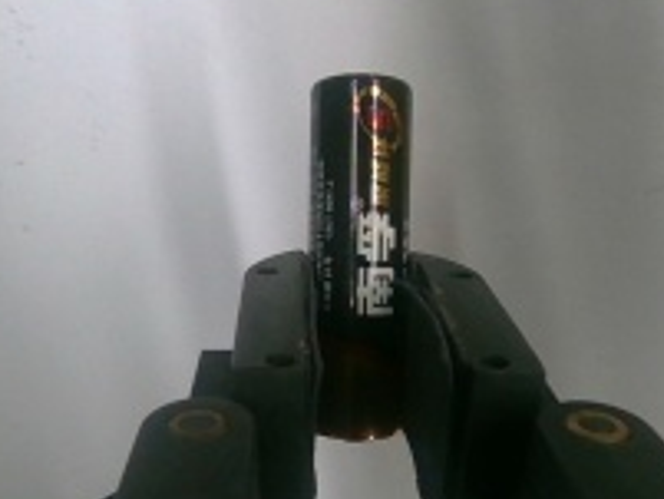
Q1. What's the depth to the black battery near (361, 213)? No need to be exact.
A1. 8 centimeters

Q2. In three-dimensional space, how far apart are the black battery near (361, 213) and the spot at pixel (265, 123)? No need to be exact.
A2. 8 centimeters

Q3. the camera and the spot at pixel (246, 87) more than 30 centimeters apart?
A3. nope

